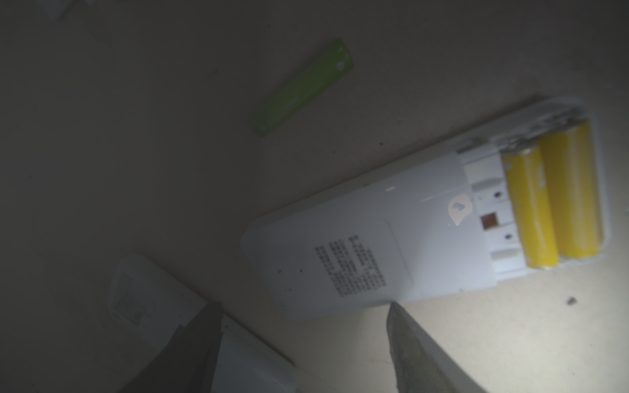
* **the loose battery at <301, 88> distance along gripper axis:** 2.3cm
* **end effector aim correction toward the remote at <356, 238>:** right by 2.2cm, up by 3.4cm
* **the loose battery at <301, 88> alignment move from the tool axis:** right by 0.1cm, up by 8.3cm
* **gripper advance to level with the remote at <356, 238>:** 0.6cm
